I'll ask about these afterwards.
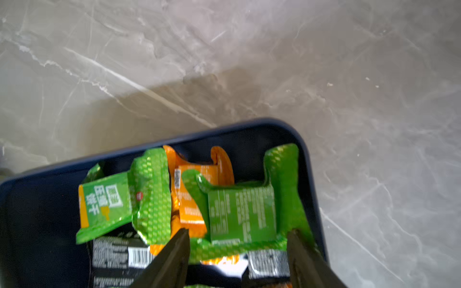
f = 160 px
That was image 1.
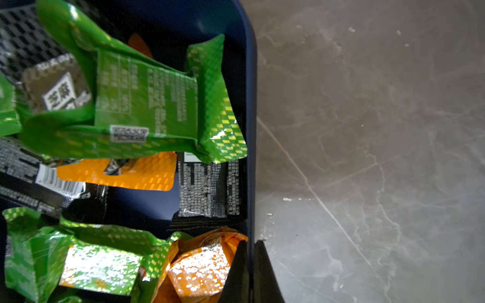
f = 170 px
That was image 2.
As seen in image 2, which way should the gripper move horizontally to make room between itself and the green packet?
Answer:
right
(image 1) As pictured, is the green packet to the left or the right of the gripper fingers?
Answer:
left
